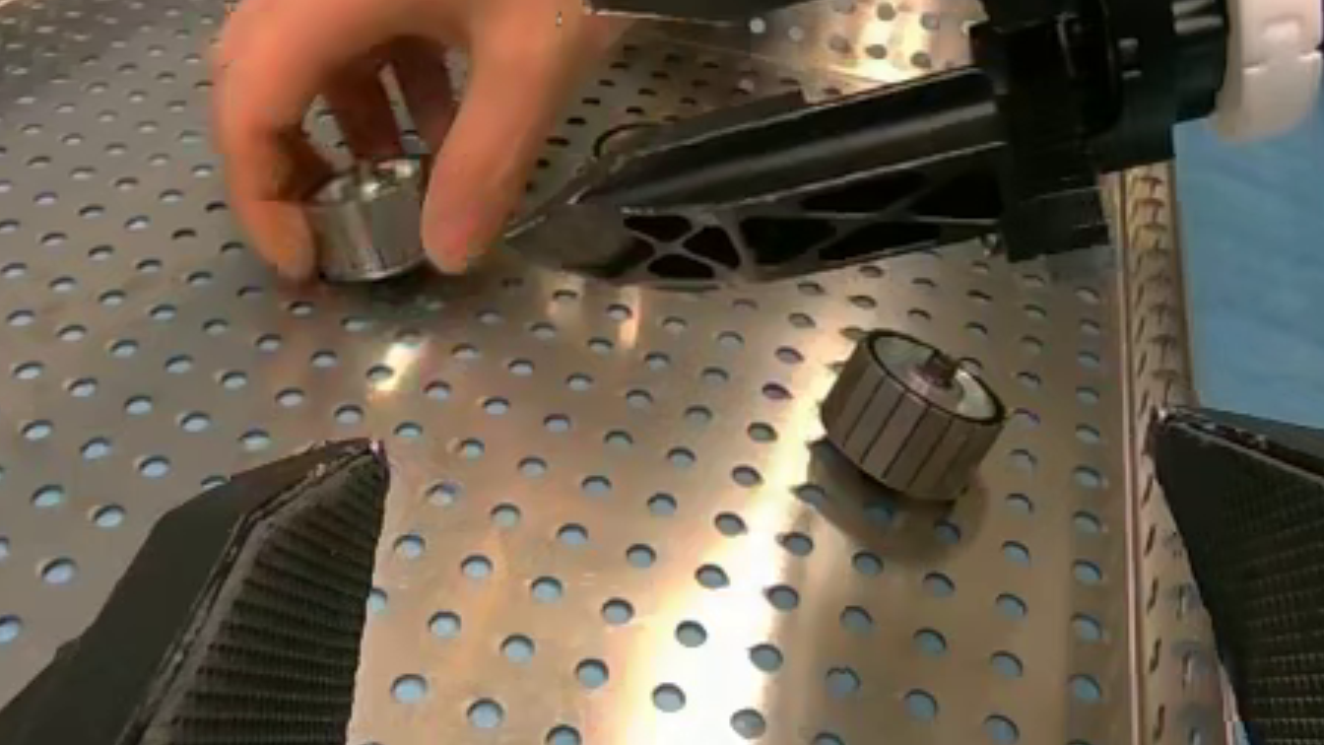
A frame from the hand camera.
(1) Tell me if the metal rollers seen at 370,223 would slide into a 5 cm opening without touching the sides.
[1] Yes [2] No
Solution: 1
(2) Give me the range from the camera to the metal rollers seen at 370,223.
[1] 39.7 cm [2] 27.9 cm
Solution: 2
